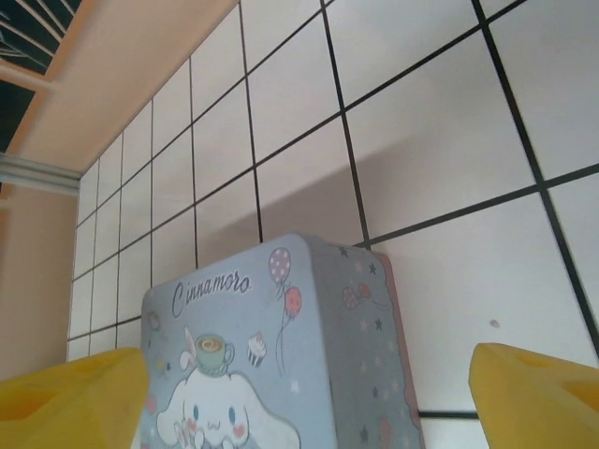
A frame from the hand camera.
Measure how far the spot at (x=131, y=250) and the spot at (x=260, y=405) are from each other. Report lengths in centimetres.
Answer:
37.9
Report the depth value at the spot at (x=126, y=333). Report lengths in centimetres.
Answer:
46.3
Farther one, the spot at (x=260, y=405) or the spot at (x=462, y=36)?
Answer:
spot at (x=462, y=36)
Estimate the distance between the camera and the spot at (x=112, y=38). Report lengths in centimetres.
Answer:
46.3
